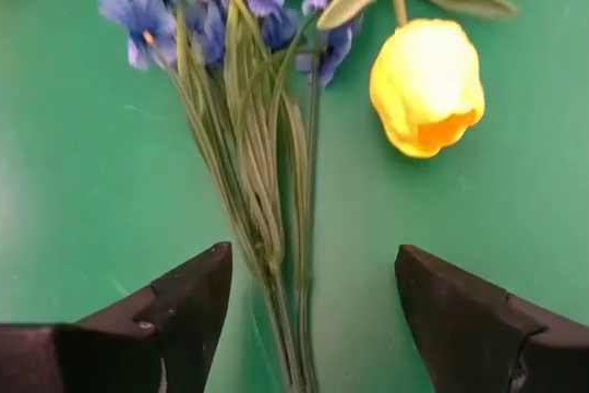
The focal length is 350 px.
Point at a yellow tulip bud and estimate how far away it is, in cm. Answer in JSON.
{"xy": [425, 84], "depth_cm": 11.1}
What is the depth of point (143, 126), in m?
0.17
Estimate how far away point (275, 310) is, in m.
0.12
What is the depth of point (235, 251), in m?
0.13
